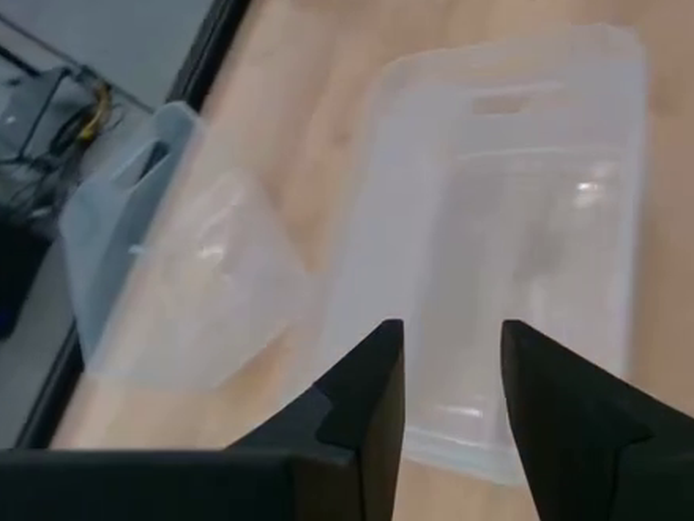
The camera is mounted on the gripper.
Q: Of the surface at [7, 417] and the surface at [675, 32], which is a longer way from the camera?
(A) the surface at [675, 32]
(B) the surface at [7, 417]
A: B
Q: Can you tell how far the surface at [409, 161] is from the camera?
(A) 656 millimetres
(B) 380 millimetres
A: B
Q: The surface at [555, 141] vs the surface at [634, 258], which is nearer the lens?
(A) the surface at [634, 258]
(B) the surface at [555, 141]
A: A
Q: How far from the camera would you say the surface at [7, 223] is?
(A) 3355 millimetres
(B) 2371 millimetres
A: B
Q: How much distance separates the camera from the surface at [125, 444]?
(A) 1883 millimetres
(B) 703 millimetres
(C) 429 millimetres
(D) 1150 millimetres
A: C
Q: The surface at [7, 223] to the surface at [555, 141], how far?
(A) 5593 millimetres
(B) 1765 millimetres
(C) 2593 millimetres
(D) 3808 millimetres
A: C
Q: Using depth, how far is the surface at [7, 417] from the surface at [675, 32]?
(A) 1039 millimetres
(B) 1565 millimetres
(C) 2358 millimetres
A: C
